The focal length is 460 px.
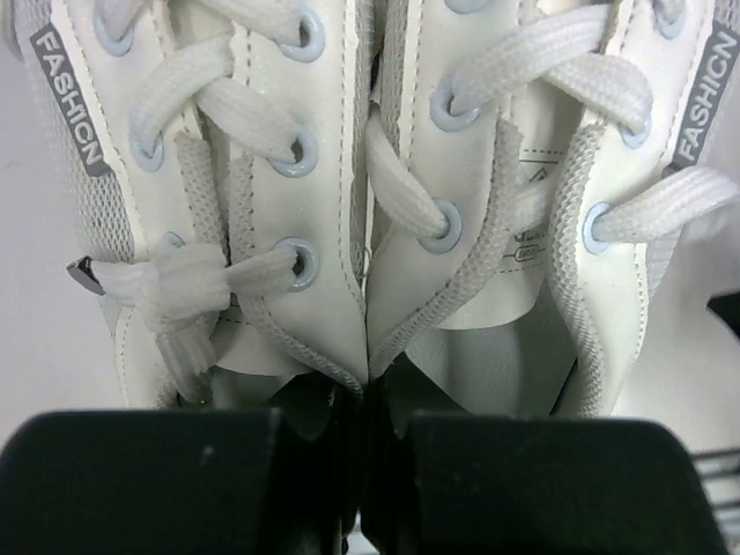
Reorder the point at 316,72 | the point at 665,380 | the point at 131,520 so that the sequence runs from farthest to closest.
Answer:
1. the point at 665,380
2. the point at 316,72
3. the point at 131,520

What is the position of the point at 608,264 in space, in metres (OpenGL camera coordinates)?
(0.046, 0.003, -0.087)

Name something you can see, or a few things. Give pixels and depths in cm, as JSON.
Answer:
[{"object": "white sneakers", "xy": [289, 174], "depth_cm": 8.3}]

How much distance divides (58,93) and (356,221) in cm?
6.2

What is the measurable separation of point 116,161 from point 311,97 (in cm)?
4.1

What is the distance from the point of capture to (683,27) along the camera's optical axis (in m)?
0.08

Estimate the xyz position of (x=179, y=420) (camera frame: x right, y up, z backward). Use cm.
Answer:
(-1.5, -1.1, -3.5)

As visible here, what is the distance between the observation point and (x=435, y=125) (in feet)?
0.27

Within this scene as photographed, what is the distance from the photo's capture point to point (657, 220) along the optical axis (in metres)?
0.08

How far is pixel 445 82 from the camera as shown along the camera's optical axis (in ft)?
0.26

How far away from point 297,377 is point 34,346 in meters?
0.49

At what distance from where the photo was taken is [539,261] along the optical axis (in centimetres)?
9.8

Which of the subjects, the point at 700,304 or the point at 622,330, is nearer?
the point at 622,330

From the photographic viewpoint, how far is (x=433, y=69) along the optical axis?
8.0 centimetres

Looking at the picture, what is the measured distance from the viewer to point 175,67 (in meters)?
0.08

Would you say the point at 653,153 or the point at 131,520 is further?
the point at 653,153

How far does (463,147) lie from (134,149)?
0.204 feet

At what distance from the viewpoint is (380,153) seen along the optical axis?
85mm
